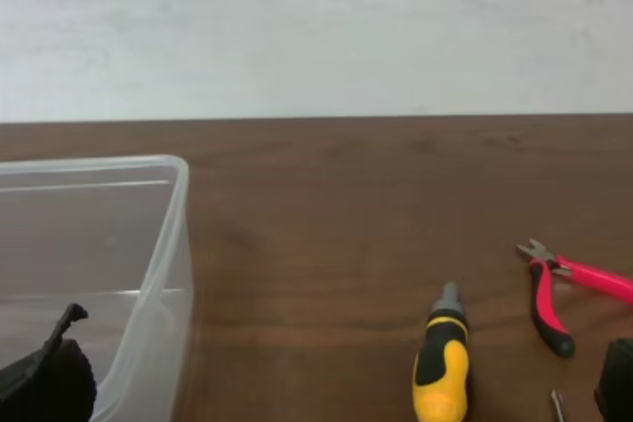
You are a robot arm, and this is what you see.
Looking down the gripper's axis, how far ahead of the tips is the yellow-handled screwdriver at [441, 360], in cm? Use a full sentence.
The forward distance from the fingertips along the approach axis to the yellow-handled screwdriver at [441, 360] is 14.1 cm.
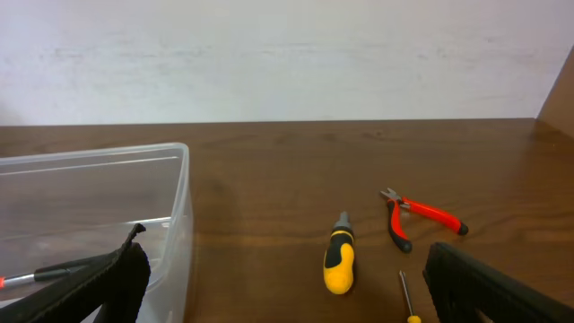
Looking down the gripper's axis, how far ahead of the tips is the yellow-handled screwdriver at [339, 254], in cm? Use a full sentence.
The forward distance from the fingertips along the approach axis to the yellow-handled screwdriver at [339, 254] is 14.0 cm.
